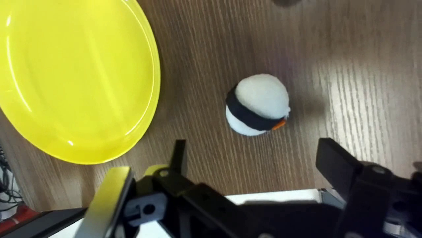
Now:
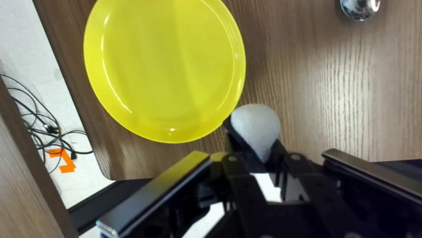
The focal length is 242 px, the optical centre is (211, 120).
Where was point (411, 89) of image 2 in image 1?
[374, 82]
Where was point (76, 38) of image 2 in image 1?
out of view
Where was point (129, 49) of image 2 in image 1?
[38, 48]
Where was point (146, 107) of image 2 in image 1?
[63, 119]
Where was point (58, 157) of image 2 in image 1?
hidden
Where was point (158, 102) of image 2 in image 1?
[75, 112]
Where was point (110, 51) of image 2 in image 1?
[18, 52]
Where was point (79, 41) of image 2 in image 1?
out of view
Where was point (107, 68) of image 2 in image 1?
[16, 73]
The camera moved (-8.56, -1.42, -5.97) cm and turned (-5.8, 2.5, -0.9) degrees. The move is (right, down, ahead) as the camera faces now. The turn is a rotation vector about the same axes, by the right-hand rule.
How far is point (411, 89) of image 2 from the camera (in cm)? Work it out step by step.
In image 1: (374, 82)
Lens distortion: small
With the camera's turn undone = (374, 82) rotated by (5.8, -2.5, 0.9) degrees = (363, 60)
Shift in x = 363 - 411 = -48 px
Pixels from centre = 363 - 211 = 152 px
Depth = (focal length · move right - pixels from centre · move ahead) / shift = (242 · (-8.56) - 152 · (-5.97)) / (-48) = (-2071.52 - (-907.44)) / (-48) = -1164.08 / (-48) = 24.3 cm
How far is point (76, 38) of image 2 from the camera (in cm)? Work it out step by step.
In image 1: out of view, so can't triangulate
Depth ≈ 29.6 cm
